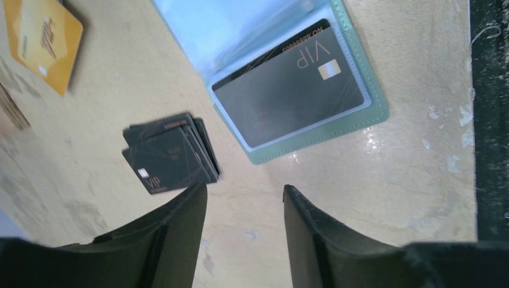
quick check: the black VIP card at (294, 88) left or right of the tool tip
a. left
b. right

b. right

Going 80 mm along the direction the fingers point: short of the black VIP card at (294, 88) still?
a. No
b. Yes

a. No

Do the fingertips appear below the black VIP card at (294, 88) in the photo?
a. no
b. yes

b. yes

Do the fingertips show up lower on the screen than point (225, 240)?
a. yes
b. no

b. no

